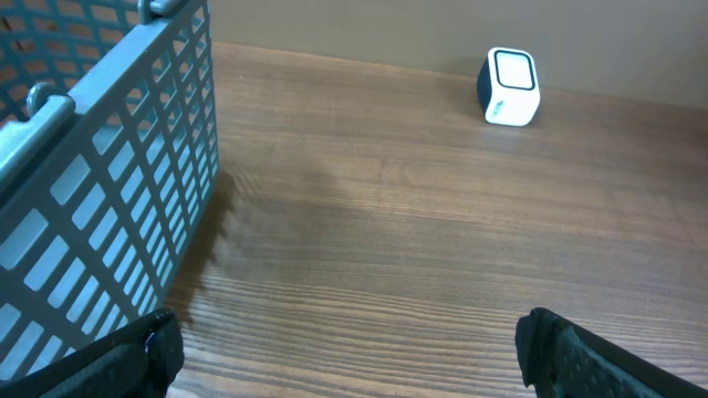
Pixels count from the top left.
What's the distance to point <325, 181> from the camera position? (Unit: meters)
0.508 meters.
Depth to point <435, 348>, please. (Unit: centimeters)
38.3 centimeters.
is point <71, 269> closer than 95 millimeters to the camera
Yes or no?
No.
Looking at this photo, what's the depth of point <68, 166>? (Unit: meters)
0.175 meters.
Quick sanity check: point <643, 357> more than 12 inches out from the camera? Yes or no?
Yes.
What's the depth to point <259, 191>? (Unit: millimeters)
480 millimeters.
